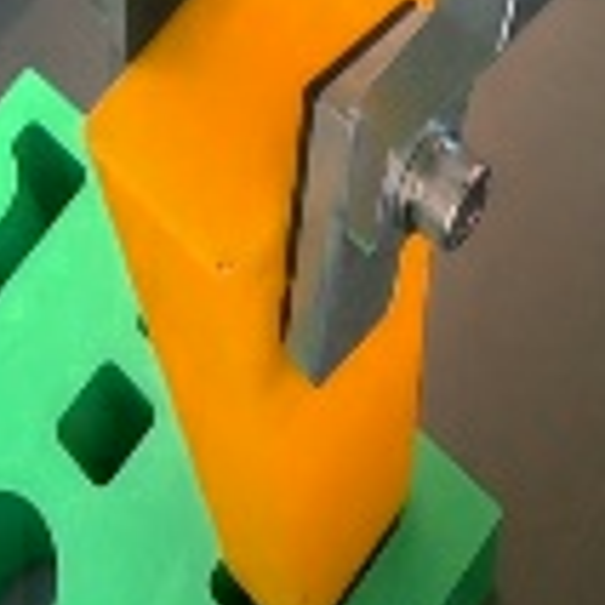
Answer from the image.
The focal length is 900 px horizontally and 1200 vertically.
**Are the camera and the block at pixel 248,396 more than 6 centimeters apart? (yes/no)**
Yes.

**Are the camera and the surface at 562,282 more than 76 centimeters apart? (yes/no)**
No.

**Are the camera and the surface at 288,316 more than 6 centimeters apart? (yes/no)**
Yes.

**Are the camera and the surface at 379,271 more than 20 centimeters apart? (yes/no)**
No.

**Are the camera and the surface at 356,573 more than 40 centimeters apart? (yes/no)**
No.

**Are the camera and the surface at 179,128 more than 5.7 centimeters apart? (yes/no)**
Yes.

